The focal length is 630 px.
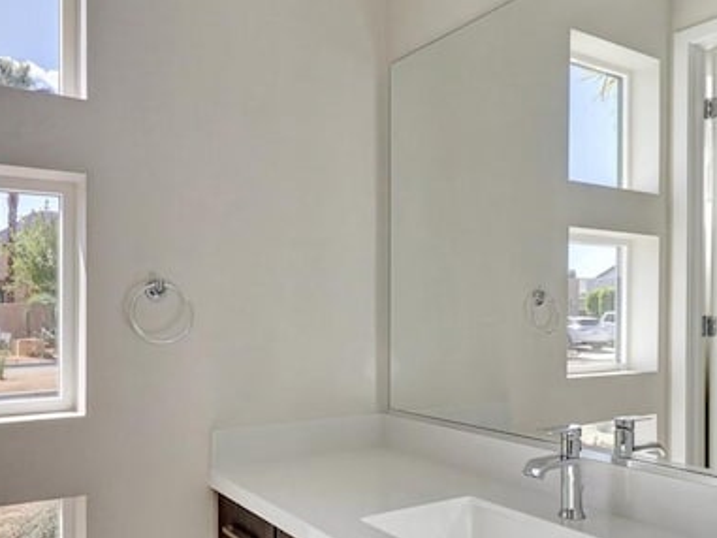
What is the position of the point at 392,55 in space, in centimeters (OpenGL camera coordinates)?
(10, 68, -212)

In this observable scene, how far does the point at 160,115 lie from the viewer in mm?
1657

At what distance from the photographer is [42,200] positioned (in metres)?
1.53

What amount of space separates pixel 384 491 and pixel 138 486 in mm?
629

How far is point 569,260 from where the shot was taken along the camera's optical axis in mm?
1601

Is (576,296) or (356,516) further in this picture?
(576,296)

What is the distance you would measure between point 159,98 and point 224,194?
0.30 meters

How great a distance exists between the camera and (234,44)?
1.81 m

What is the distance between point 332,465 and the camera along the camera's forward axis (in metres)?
1.73

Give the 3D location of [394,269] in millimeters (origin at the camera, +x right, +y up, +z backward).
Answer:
(110, -9, -2046)

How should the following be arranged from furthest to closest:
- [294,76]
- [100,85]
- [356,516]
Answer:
1. [294,76]
2. [100,85]
3. [356,516]

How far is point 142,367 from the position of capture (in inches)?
61.8

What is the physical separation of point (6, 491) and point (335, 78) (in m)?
1.47

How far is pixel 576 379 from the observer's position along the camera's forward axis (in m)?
1.54

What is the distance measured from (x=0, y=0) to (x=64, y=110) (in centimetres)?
30

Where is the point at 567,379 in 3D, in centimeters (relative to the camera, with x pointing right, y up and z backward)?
(51, -27, -157)

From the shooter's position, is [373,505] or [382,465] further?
[382,465]

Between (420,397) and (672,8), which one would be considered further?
(420,397)

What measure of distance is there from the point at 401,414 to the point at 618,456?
2.41ft

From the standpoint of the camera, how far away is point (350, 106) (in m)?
2.03

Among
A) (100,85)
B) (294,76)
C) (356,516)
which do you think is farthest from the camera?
(294,76)

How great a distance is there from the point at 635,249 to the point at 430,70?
0.86 meters

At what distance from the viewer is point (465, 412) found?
5.89 ft
